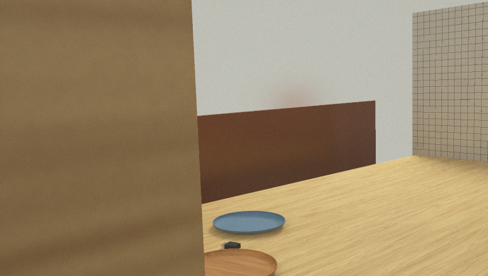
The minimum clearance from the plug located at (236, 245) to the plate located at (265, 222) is 5 cm.
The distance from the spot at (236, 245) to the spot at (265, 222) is 17 cm.
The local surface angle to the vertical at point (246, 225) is 90°.
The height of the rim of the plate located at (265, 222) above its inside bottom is 1 cm.
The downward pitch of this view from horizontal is 6°.
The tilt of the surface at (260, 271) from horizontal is 0°.
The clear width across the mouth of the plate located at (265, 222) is 15 cm.
